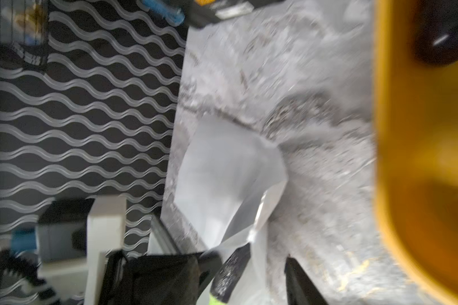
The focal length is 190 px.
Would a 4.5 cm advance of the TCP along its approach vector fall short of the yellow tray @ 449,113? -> Yep.
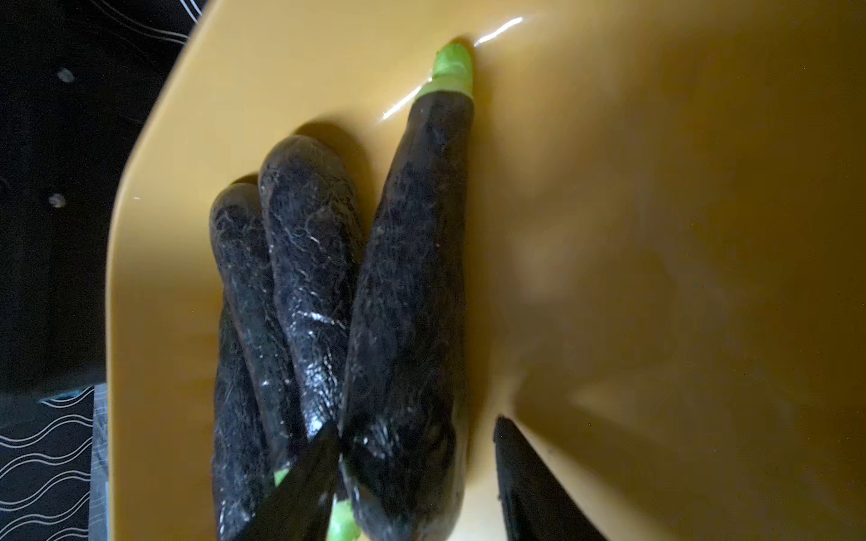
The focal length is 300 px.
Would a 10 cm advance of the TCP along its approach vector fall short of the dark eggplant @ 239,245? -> Nope.
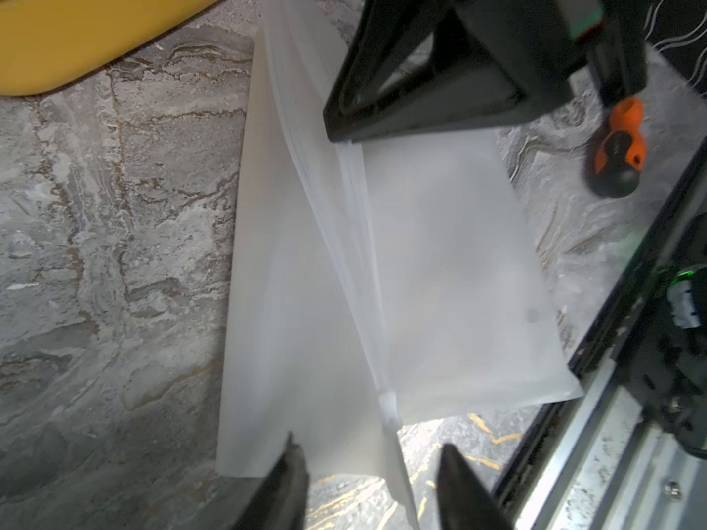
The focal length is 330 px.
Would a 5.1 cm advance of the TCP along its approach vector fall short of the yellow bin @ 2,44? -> Yep.
